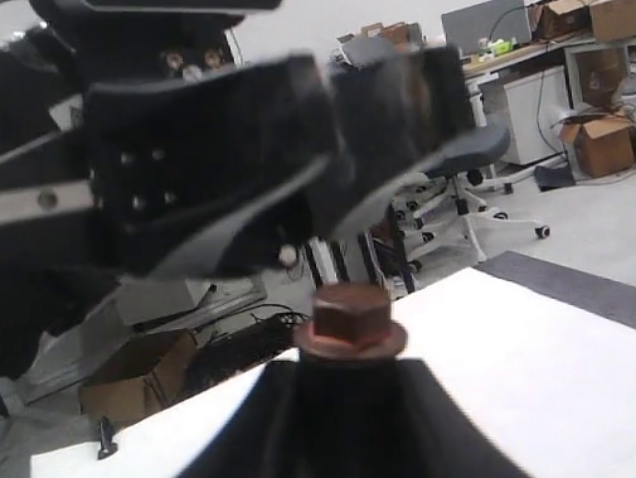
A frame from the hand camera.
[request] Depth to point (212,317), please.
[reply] about 3144 mm
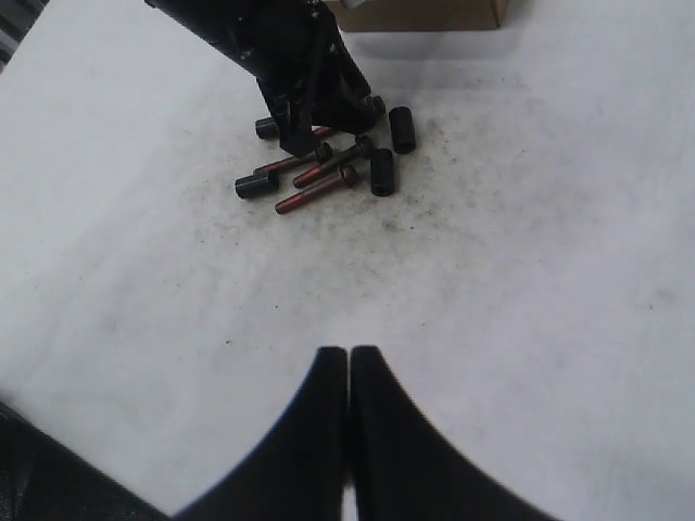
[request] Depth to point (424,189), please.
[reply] about 401 mm
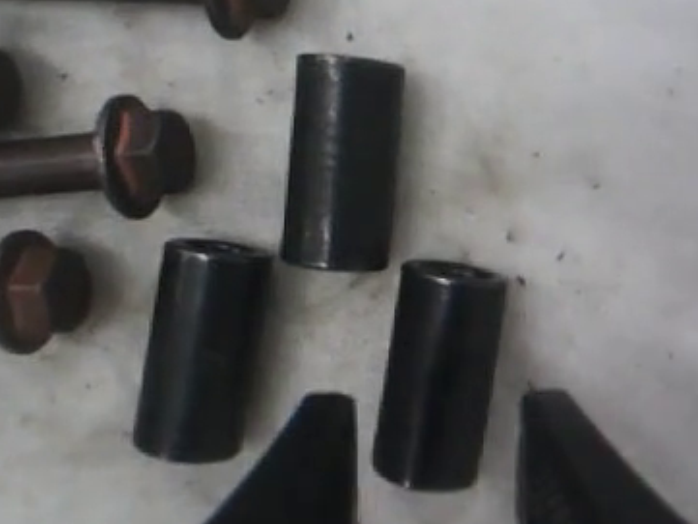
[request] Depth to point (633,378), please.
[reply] about 161 mm
